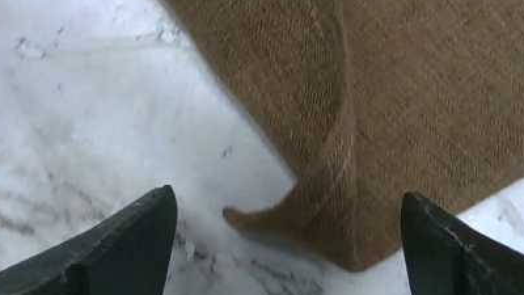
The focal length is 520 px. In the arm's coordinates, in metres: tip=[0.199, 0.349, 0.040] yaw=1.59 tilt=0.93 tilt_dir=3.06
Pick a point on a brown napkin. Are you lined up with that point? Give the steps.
Brown napkin: at (434, 3)
Where the gripper would land if lowered vertically: (280, 201)
Error right in the image ≈ 0.055 m
Error up in the image ≈ 0.068 m
Image right, in the arm's axes = (cos(yaw), sin(yaw)) = (cos(1.59), sin(1.59)) = (-0.019, 1.000)
Image up, in the arm's axes = (-sin(yaw), cos(yaw)) = (-1.000, -0.019)
Move = error right × image right + error up × image up = 0.055 × (-0.019, 1.000) + 0.068 × (-1.000, -0.019) = (-0.069, 0.054) m
Target = tip + move = (0.199, 0.349) + (-0.069, 0.054) = (0.130, 0.403) m
Distance to move = √((-0.069)² + 0.054²) = 0.088 m
Lined up (within 0.02 m)? 0.088 ≥ 0.02, so no
